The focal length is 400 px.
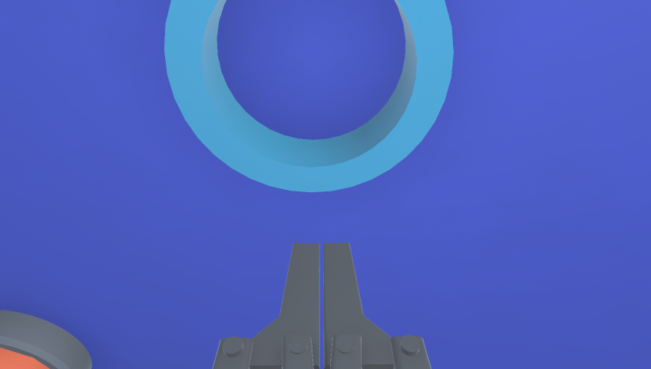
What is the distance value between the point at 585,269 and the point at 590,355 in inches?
3.55

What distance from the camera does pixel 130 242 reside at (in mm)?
219

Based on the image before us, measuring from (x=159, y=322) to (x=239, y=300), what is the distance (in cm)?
5.8

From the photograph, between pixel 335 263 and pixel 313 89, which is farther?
pixel 313 89

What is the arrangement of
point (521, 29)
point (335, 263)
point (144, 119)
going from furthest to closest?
point (144, 119) → point (521, 29) → point (335, 263)

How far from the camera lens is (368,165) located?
16.4 cm

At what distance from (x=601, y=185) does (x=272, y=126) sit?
0.536ft

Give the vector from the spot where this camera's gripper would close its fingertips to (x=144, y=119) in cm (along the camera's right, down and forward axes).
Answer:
(-7.9, -5.5, 4.7)

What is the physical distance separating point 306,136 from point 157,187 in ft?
0.262

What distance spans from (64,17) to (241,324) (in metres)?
0.192

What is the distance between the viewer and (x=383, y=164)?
163mm

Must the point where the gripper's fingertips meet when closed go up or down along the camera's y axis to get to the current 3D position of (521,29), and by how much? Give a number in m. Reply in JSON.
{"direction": "up", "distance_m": 0.086}

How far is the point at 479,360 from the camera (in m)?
0.281

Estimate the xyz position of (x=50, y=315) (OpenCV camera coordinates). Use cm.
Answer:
(-17.4, 8.3, 25.4)

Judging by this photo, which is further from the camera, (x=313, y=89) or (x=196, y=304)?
(x=196, y=304)

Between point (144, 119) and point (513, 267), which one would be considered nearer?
point (144, 119)

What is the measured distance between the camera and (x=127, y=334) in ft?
0.868

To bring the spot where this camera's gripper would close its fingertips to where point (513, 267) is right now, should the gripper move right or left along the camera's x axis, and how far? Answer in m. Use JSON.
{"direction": "right", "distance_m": 0.109}

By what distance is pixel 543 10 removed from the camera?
6.03 inches

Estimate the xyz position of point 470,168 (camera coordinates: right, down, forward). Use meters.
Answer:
(0.070, -0.008, 0.193)

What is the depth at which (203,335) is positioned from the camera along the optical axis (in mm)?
265

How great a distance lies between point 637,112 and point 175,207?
0.221 m

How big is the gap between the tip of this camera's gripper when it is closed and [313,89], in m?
0.077

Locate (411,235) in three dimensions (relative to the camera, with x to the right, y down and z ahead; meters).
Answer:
(0.046, 0.028, 0.216)

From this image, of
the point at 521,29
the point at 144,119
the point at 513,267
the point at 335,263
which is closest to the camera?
the point at 335,263

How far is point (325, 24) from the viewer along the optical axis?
0.156 meters

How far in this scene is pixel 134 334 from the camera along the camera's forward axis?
26.5 centimetres
